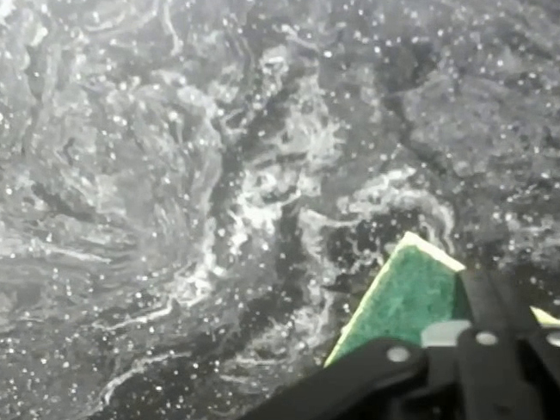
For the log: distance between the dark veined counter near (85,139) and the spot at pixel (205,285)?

Approximately 5.4 centimeters

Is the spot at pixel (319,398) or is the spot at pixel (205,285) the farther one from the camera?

The spot at pixel (205,285)

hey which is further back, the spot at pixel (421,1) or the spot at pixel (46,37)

The spot at pixel (46,37)

